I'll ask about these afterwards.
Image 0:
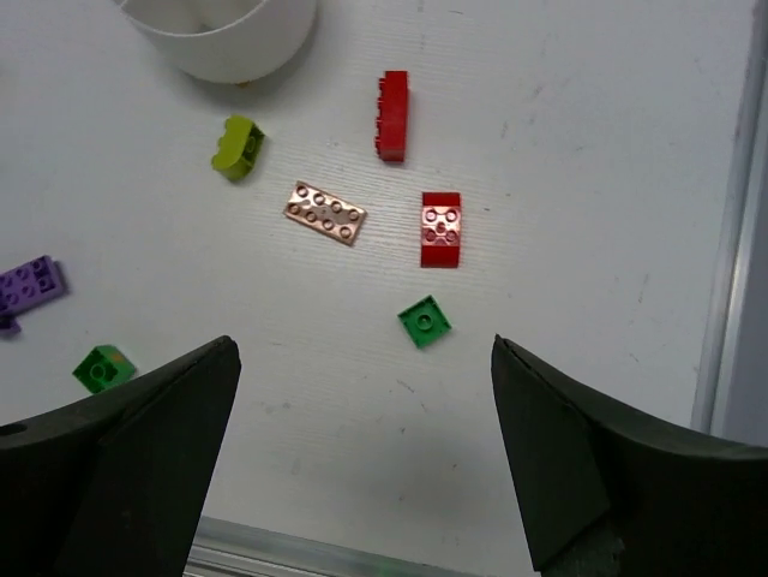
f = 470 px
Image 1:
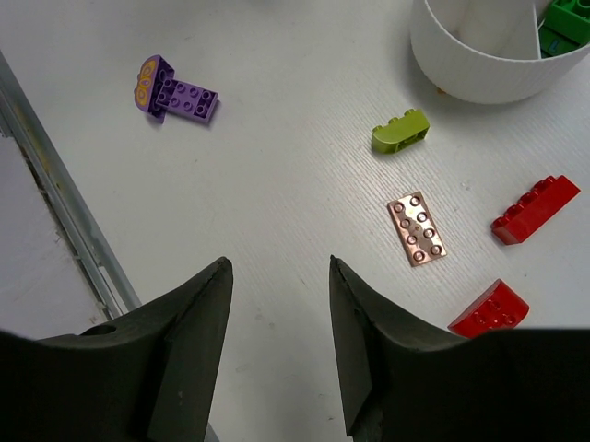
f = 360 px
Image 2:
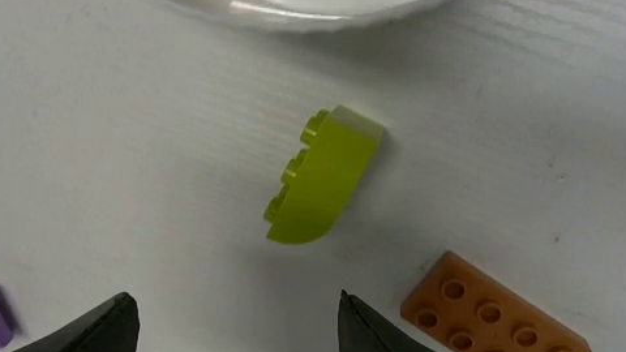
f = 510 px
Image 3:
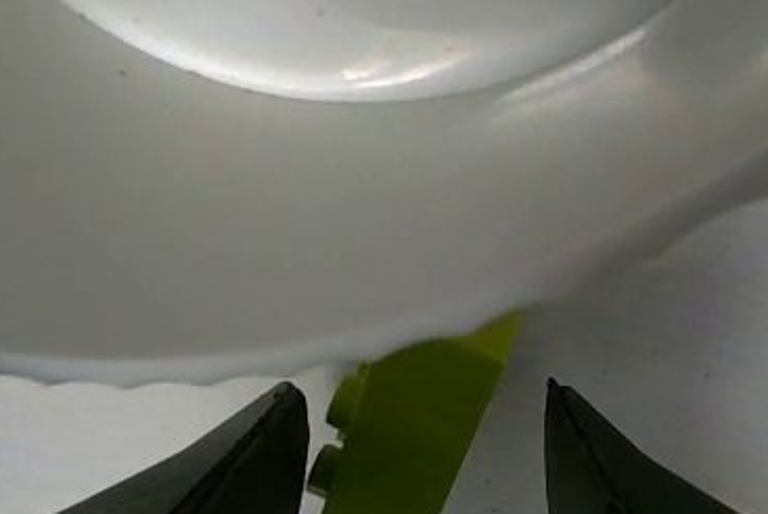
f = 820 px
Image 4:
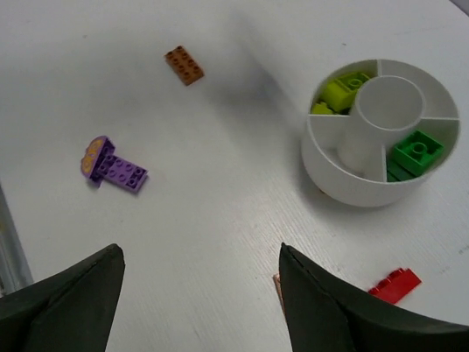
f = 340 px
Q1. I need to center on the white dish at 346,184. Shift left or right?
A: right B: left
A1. A

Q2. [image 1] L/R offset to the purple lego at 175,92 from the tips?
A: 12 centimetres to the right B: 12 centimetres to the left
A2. B

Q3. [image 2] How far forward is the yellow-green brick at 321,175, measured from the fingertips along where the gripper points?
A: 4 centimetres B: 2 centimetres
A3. A

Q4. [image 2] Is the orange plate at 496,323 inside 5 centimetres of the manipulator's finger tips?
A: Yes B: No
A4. B

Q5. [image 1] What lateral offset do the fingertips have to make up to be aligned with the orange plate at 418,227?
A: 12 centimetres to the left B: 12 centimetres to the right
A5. B

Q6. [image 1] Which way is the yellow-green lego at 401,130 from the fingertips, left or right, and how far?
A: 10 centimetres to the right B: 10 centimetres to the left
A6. A

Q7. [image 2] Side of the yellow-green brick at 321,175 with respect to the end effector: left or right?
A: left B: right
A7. B

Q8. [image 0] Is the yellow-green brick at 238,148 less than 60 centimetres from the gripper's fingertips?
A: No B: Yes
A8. B

